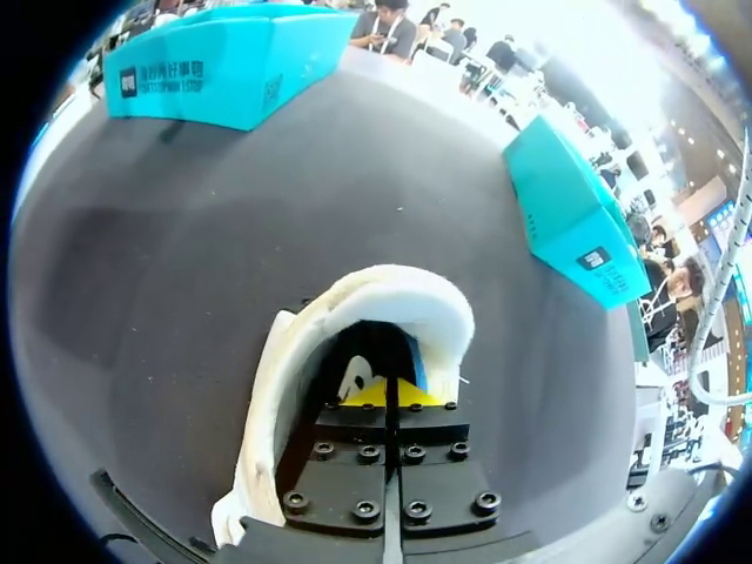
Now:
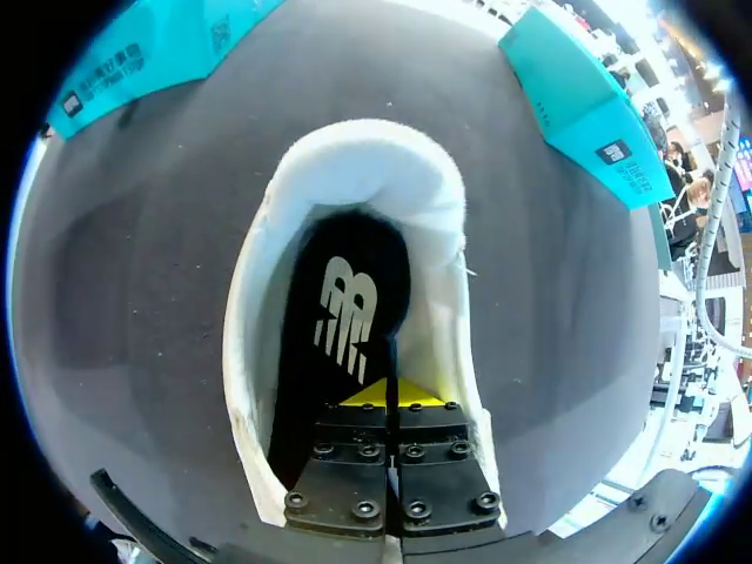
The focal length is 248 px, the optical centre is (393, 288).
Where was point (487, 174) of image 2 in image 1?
[474, 282]
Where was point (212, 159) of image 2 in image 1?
[240, 218]
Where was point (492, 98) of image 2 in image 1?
[489, 208]
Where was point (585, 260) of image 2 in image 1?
[559, 359]
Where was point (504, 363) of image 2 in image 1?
[474, 451]
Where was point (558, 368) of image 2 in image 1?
[527, 457]
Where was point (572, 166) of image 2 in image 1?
[554, 272]
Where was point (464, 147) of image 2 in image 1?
[458, 256]
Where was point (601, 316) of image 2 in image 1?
[572, 410]
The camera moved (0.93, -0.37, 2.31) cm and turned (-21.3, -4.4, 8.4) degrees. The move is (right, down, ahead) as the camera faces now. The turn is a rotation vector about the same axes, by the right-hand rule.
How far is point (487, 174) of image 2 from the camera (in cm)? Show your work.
Match in image 1: (474, 282)
Lens distortion: too large to triangulate
Depth by eye ≈ 19.9 cm
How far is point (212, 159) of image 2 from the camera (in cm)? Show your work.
Match in image 1: (240, 218)
Lens distortion: too large to triangulate
Depth by eye ≈ 13.0 cm
